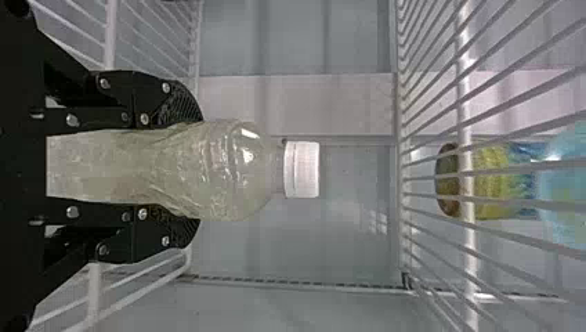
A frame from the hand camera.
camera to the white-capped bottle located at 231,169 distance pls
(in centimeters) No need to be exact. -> 14 centimeters
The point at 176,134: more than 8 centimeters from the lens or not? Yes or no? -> Yes
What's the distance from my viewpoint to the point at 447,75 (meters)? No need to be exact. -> 0.38 meters
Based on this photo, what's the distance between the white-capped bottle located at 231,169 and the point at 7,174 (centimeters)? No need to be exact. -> 8 centimeters
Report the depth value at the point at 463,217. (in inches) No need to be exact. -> 8 inches
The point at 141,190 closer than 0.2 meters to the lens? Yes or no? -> Yes
